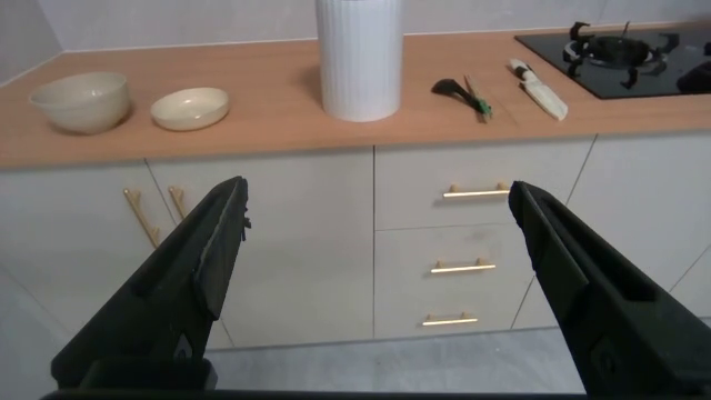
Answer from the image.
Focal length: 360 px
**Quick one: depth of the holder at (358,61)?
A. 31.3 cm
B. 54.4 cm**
B. 54.4 cm

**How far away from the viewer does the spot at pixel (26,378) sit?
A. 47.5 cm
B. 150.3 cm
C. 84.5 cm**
C. 84.5 cm

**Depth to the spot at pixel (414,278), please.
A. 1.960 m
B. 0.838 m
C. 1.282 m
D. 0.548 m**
B. 0.838 m

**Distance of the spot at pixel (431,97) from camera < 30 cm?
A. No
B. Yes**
A. No

